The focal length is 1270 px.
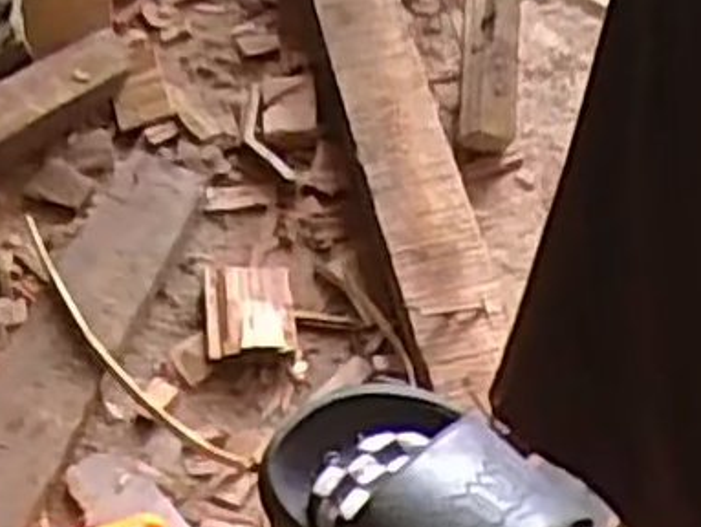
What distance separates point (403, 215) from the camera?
847mm

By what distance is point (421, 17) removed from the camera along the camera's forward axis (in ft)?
3.351

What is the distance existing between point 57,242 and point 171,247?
83 millimetres

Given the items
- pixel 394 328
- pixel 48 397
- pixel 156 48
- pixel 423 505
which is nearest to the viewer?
pixel 423 505

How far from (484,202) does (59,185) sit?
303 millimetres

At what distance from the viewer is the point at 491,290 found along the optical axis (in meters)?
0.816

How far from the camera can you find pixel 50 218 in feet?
2.883

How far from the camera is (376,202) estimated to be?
0.858 meters

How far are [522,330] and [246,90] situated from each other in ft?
1.484

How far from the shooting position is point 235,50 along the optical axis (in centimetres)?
98.7

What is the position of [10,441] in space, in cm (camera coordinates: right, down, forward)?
(-20.5, 10.7, 74.8)

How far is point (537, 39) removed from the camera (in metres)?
1.008

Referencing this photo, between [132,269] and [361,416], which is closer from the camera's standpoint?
[361,416]

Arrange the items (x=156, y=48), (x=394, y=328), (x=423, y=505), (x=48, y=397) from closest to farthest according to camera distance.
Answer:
1. (x=423, y=505)
2. (x=48, y=397)
3. (x=394, y=328)
4. (x=156, y=48)

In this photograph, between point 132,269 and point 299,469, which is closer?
point 299,469

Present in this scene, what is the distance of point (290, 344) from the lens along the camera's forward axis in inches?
32.47

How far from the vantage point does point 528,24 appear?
3.290 feet

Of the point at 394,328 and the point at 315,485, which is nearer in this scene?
the point at 315,485

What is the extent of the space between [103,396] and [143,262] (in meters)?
0.094

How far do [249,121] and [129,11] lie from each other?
0.493 ft

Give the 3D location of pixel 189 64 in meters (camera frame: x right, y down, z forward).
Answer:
(-0.125, -0.154, 0.981)

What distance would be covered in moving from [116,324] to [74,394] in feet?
0.218

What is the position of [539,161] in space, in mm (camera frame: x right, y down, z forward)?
(138, -74, 952)
